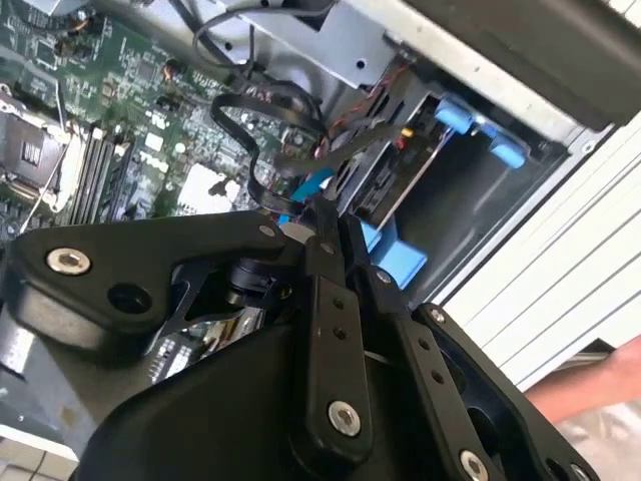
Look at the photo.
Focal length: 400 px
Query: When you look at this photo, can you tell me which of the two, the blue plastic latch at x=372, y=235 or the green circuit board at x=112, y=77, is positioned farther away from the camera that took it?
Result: the green circuit board
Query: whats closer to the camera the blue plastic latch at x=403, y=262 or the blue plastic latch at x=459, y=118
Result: the blue plastic latch at x=459, y=118
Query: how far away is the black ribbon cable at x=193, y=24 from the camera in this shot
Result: ~303 millimetres
